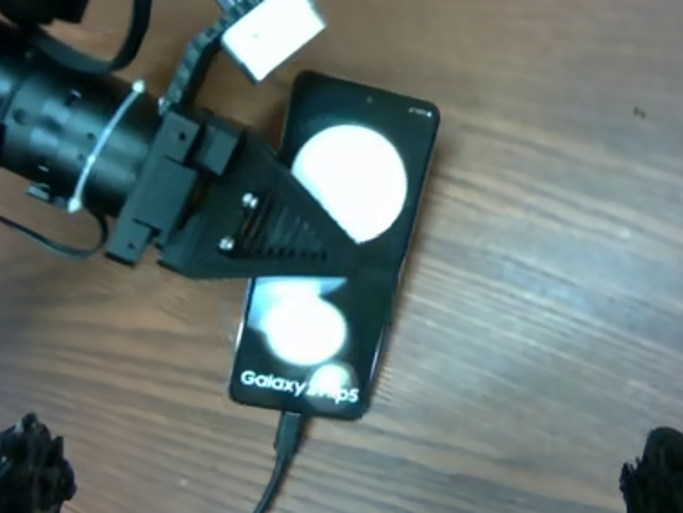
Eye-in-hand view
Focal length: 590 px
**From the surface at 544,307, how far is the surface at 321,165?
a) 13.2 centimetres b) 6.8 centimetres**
a

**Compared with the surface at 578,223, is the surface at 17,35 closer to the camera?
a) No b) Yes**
b

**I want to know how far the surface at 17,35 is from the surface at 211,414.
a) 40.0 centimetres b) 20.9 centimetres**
b

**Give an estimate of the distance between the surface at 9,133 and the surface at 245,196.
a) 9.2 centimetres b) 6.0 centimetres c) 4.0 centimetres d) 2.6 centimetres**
a

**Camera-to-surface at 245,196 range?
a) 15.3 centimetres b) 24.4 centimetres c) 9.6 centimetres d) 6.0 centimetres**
b

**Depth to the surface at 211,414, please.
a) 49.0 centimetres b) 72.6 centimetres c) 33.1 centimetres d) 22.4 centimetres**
c

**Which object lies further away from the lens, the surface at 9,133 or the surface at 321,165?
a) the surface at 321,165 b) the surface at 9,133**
a

